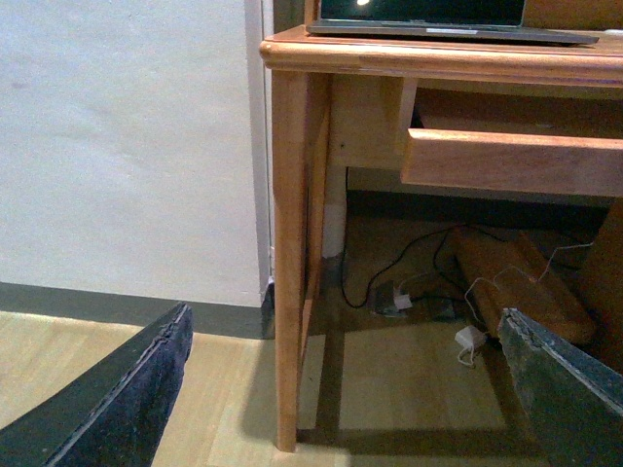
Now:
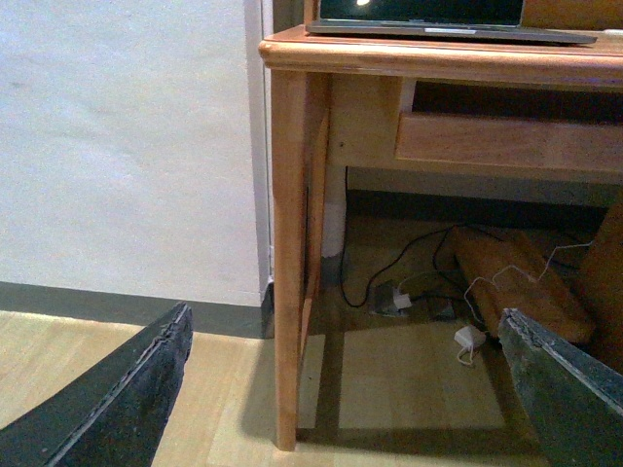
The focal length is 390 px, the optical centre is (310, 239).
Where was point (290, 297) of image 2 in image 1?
[290, 297]
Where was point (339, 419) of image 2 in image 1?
[339, 420]
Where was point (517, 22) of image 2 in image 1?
[518, 23]
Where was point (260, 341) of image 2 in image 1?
[260, 342]
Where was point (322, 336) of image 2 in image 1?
[323, 336]
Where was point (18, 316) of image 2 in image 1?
[18, 317]
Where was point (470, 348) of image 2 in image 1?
[471, 349]
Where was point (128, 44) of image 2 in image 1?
[128, 44]
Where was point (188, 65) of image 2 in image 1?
[188, 65]
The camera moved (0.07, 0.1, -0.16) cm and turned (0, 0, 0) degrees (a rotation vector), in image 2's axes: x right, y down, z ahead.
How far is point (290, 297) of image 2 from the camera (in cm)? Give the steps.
Match in image 1: (290, 297)
Lens distortion: small
Corrected for the turn = (290, 297) rotated by (0, 0, 0) degrees = (290, 297)
Disparity in x = 290 - 290 = 0 px, too small to triangulate
Estimated depth ~ 55.8 cm
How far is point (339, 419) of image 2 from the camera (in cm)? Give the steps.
Match in image 1: (339, 420)
Lens distortion: small
Corrected for the turn = (339, 420) rotated by (0, 0, 0) degrees = (339, 420)
Disparity in y = 420 - 419 = 1 px, too small to triangulate
Estimated depth ~ 83.8 cm
